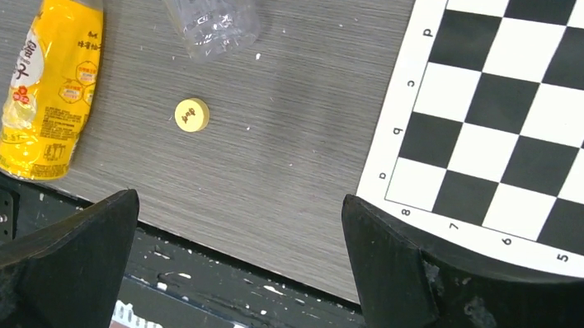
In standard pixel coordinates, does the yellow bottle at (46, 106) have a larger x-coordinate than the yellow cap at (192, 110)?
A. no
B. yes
A
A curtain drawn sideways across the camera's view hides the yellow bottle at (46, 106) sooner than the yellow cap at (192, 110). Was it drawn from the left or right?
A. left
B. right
A
